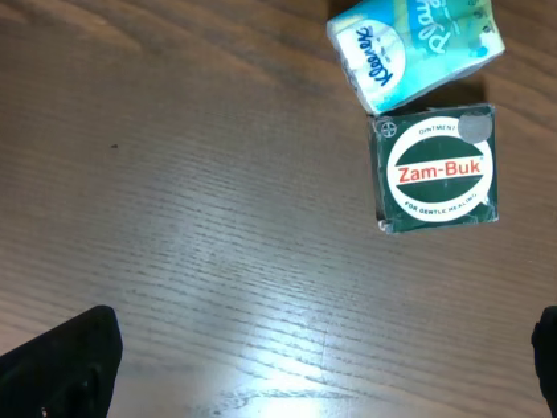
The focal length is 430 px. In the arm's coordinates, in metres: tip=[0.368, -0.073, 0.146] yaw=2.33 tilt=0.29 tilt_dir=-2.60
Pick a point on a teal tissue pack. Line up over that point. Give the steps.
Teal tissue pack: at (416, 36)
Going straight down, the gripper lands at: (304, 192)
Gap right in the image ≈ 0.052 m
Gap up in the image ≈ 0.083 m
Image right, in the arm's axes = (cos(yaw), sin(yaw)) = (cos(2.33), sin(2.33)) = (-0.688, 0.725)
Image up, in the arm's axes = (-sin(yaw), cos(yaw)) = (-0.725, -0.688)
Move = gap right * image right + gap up * image up = 0.052 * (-0.688, 0.725) + 0.083 * (-0.725, -0.688) = (-0.096, -0.019) m
Goal = tip + move = (0.368, -0.073) + (-0.096, -0.019) = (0.272, -0.092) m
Length of the move = sqrt((-0.096)^2 + (-0.019)^2) = 0.098 m
Lined up to begin with (within 0.02 m)? 0.098 >= 0.02, so no
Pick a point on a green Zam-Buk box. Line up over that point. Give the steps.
Green Zam-Buk box: at (433, 158)
Going straight down, the gripper lands at: (304, 192)
Gap right in the image ≈ 0.066 m
Gap up in the image ≈ 0.024 m
Image right, in the arm's axes = (cos(yaw), sin(yaw)) = (cos(2.33), sin(2.33)) = (-0.688, 0.725)
Image up, in the arm's axes = (-sin(yaw), cos(yaw)) = (-0.725, -0.688)
Move = gap right * image right + gap up * image up = 0.066 * (-0.688, 0.725) + 0.024 * (-0.725, -0.688) = (-0.063, 0.031) m
Goal = tip + move = (0.368, -0.073) + (-0.063, 0.031) = (0.305, -0.042) m
Length of the move = sqrt((-0.063)^2 + 0.031^2) = 0.070 m
Lined up to begin with (within 0.02 m)? 0.070 >= 0.02, so no
